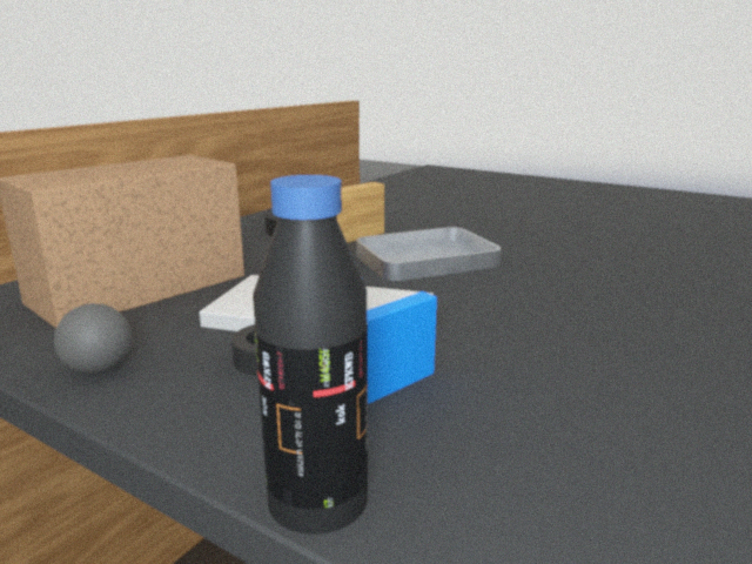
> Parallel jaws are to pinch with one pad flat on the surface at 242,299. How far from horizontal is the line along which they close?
90 degrees
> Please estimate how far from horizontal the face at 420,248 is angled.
2 degrees
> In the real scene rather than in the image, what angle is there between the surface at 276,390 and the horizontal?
90 degrees
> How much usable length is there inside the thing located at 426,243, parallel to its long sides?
13.4 cm
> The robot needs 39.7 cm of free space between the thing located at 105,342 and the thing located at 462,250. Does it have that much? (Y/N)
N
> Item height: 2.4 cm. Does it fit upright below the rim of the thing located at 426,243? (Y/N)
N
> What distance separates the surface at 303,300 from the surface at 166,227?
35.4 cm
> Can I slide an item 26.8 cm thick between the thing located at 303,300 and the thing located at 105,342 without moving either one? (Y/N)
N
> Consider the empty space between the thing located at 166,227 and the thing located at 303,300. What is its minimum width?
29.0 cm
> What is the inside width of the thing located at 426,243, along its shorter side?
10.0 cm
